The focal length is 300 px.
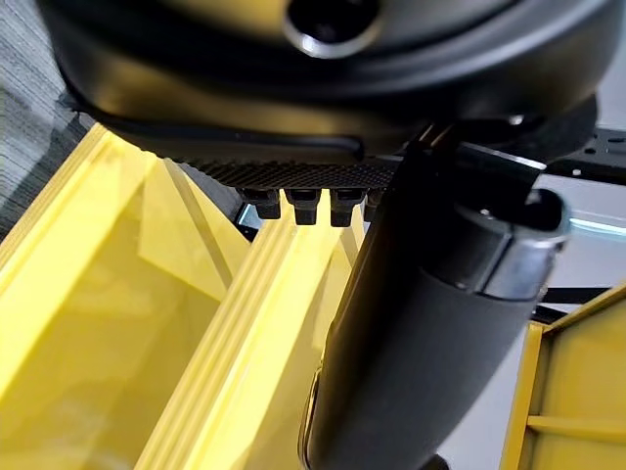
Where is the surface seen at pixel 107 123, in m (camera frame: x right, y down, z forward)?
(-0.047, -0.026, 0.063)

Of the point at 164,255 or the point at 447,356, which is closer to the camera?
the point at 447,356

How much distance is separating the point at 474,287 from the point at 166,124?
72 mm

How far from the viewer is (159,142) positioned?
6.6cm

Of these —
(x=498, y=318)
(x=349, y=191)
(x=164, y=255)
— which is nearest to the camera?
(x=498, y=318)

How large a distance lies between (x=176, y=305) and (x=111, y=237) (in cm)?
22.1

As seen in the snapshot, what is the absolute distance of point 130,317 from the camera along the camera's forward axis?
0.581 meters

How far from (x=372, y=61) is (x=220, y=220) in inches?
28.93

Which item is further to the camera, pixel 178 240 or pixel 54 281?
pixel 178 240

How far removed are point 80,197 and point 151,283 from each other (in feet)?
0.685

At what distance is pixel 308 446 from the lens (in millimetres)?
104

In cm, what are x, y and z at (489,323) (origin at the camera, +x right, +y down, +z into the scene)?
(3.4, 1.6, 6.2)

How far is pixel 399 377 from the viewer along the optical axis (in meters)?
0.074

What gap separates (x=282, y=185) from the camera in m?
0.110

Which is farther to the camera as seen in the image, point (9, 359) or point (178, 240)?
point (178, 240)

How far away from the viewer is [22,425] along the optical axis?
462 mm

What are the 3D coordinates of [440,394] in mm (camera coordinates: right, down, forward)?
(28, 36, 74)

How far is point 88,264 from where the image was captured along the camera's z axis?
1.623 feet

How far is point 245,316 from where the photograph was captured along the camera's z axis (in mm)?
303

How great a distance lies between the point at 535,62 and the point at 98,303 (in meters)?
0.659

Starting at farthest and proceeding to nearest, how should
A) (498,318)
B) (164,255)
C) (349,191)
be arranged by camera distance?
(164,255) → (349,191) → (498,318)

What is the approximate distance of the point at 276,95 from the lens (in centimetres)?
5.1

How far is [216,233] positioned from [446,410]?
723mm
